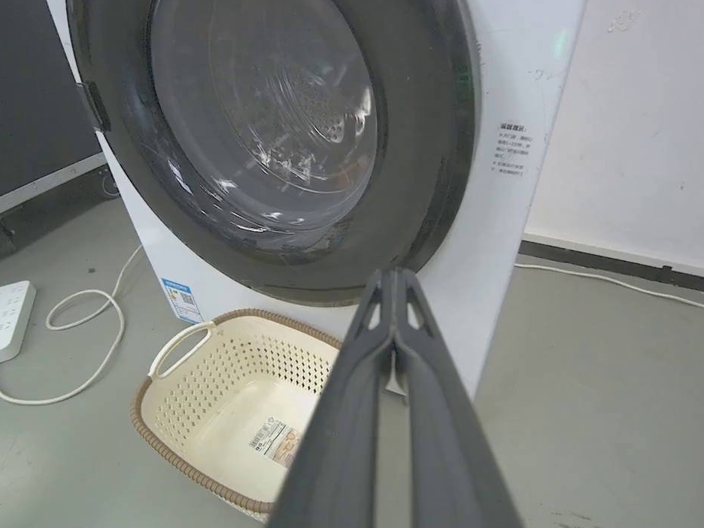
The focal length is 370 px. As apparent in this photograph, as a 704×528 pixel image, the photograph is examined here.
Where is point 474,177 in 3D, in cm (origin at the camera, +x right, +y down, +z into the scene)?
(12.0, -8.6, 35.2)

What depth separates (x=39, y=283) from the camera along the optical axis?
966mm

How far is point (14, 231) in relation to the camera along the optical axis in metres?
1.173

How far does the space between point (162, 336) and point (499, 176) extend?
2.425 ft

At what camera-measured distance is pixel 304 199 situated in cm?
49.0

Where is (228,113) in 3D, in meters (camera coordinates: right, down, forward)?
(-0.158, -0.194, 0.482)

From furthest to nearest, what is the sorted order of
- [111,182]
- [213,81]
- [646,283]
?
1. [111,182]
2. [646,283]
3. [213,81]

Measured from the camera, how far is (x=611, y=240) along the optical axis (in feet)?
2.715

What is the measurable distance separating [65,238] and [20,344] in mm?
446

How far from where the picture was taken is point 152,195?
532 mm

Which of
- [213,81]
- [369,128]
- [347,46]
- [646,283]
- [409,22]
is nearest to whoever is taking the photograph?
[409,22]

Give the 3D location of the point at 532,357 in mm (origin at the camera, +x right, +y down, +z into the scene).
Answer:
(358, 186, 703)

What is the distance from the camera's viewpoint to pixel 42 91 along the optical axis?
987mm

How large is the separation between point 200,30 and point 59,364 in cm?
69.7

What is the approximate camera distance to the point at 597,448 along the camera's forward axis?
555 millimetres

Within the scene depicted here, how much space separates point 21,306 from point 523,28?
3.550 ft

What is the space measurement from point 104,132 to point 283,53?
27.7 centimetres

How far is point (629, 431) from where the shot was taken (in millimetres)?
570

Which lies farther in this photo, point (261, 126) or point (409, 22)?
point (261, 126)

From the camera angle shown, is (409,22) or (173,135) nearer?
(409,22)

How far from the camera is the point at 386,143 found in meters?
0.339

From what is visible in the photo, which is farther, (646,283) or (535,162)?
(646,283)

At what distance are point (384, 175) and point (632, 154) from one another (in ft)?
2.221
